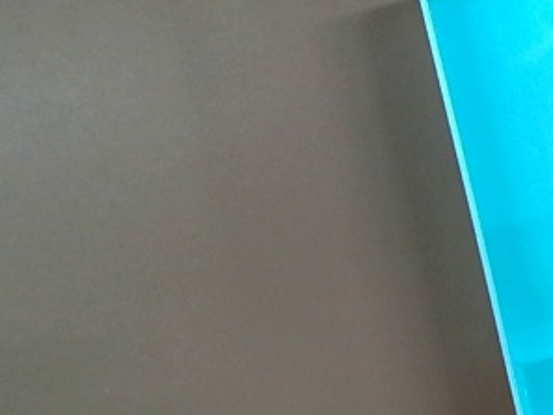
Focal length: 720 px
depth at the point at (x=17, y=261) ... 0.602 meters
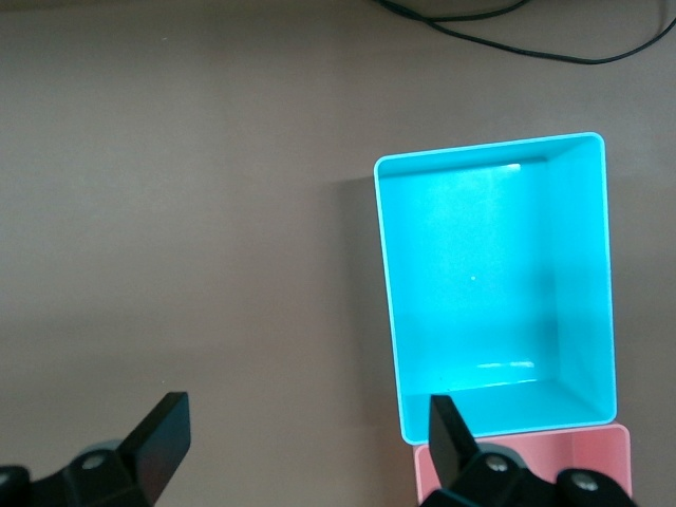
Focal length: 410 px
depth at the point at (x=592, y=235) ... 0.448 meters
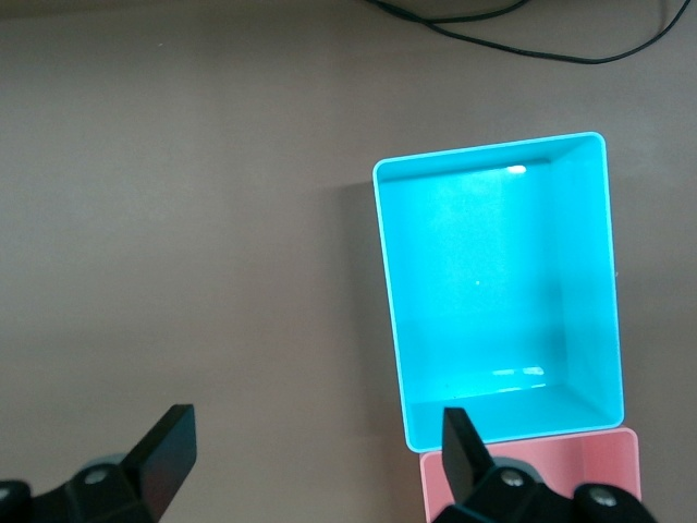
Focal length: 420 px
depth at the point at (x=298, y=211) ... 0.537 meters
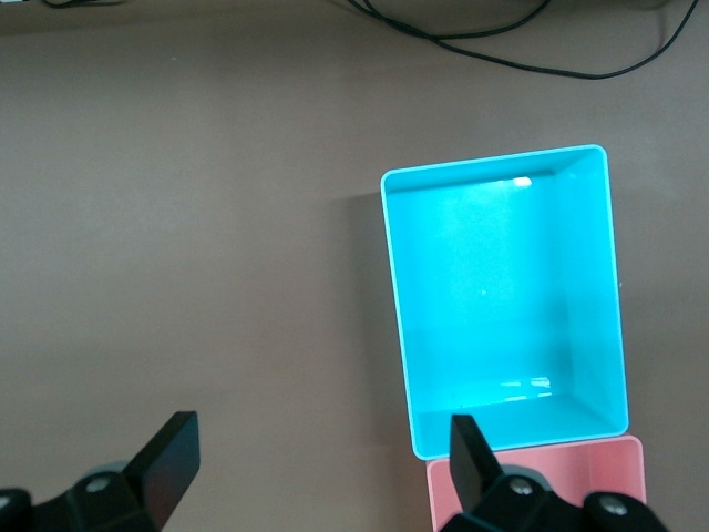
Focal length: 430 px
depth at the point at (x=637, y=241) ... 0.556 meters
